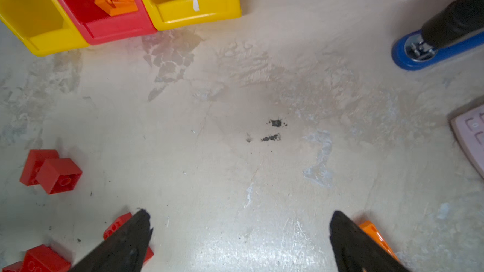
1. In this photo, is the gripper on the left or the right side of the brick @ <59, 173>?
Right
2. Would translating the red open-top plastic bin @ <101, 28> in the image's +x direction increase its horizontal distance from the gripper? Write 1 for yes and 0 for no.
0
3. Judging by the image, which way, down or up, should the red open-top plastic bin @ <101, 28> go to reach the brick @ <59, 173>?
Down
